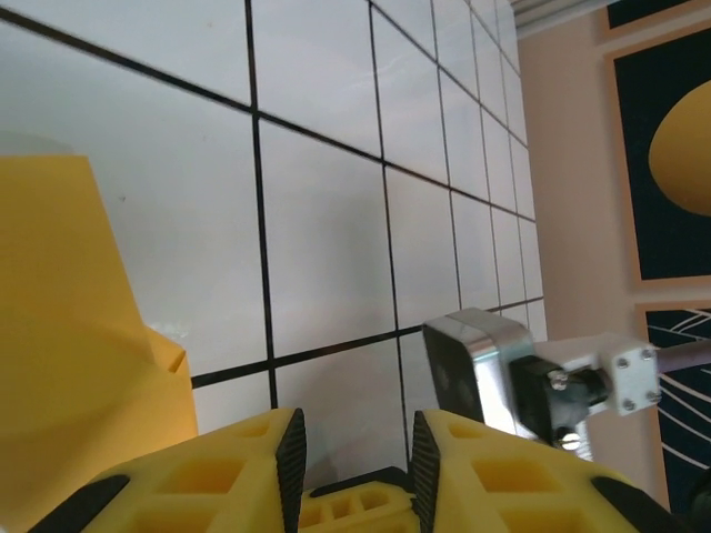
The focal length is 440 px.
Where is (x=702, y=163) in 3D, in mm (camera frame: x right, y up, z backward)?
(437, 132, -544)

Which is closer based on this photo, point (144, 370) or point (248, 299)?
point (144, 370)

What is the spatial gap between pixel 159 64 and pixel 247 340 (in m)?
0.098

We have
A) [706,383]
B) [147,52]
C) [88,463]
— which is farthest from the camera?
[706,383]

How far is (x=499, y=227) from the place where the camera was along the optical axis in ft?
1.453

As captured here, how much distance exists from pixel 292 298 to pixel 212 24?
10.9 cm

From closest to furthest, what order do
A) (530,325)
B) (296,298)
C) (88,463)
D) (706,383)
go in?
(88,463) < (296,298) < (530,325) < (706,383)

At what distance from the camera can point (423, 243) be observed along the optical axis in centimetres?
29.3

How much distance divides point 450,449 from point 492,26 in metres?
0.556

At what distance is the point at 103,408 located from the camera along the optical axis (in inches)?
4.49

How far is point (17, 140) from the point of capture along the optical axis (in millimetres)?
108

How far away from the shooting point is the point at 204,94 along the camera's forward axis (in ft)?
0.515

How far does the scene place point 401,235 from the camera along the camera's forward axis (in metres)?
0.269

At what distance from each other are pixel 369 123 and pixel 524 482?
21.6cm

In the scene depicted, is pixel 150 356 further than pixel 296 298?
No

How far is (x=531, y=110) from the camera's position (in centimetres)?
64.2

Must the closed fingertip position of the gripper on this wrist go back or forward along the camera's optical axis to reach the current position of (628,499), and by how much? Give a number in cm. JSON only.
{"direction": "back", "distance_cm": 3.6}

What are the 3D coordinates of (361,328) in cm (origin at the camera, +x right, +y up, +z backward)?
(0.4, -3.0, -22.4)

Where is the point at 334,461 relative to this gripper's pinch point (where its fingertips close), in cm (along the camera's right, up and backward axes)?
(-1.0, -5.2, -10.2)

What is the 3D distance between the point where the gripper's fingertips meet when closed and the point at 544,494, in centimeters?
4.2

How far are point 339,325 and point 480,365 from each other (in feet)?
0.267

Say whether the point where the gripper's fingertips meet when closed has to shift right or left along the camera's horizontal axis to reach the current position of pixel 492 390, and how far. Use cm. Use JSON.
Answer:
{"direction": "right", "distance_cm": 4.4}

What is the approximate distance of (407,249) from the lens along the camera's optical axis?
0.895ft

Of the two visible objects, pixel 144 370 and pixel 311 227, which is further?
pixel 311 227

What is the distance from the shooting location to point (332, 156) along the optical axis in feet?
0.713

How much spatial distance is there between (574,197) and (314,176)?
528mm

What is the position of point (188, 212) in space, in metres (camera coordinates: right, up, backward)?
(-0.055, 0.019, -0.146)
